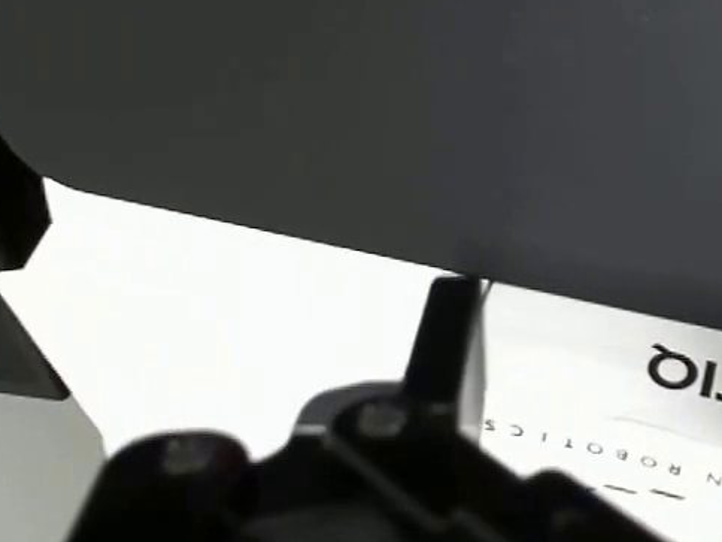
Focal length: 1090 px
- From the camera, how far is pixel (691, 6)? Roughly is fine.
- 50 cm
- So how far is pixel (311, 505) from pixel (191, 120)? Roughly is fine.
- 58 cm
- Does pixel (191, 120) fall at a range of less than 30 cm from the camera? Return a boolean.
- false
